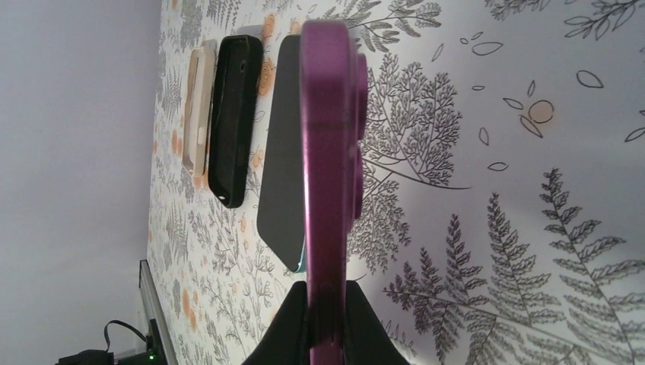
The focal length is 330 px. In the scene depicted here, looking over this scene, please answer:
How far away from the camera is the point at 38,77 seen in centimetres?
60.5

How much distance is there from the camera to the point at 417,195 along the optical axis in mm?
143

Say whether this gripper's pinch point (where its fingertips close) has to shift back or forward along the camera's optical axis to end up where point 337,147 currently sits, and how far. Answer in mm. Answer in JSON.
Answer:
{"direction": "back", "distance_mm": 39}

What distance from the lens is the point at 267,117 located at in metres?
0.260

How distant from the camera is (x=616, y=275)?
0.292 ft

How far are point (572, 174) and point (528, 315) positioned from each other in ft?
0.157

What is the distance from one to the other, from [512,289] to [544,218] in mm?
27

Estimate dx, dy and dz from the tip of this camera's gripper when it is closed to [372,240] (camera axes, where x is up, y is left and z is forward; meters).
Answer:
(0.006, -0.023, 0.070)

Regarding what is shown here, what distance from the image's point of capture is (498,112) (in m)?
0.115

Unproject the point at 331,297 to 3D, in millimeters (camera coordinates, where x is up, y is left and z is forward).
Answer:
(-25, -2, 71)

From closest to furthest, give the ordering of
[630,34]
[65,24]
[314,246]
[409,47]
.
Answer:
[314,246]
[630,34]
[409,47]
[65,24]

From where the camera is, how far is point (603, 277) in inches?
3.59

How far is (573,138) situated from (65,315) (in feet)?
3.335

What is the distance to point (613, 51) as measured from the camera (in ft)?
0.294

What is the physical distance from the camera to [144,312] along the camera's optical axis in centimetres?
77.4

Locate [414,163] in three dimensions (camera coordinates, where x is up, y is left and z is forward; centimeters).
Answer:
(1.0, -4.0, 14.4)

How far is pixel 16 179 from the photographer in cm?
63.7

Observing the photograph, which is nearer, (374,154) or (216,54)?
(374,154)

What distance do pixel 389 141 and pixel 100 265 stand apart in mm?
866

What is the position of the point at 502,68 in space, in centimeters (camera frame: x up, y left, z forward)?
(4.1, -6.3, 11.3)

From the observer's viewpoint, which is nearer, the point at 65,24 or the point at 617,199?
the point at 617,199

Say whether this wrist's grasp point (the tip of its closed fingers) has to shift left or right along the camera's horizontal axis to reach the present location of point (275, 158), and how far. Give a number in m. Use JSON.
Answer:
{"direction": "left", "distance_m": 0.036}

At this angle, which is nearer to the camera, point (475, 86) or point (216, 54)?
point (475, 86)

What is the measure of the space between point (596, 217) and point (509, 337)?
4.9 centimetres

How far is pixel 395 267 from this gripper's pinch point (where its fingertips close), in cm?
6.6

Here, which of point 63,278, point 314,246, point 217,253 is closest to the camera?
point 314,246

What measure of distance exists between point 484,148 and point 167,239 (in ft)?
1.888
